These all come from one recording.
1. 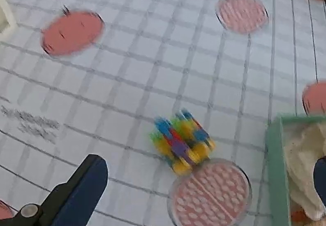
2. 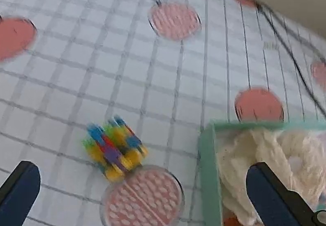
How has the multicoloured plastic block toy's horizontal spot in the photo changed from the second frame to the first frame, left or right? Right
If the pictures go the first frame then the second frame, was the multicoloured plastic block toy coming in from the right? Yes
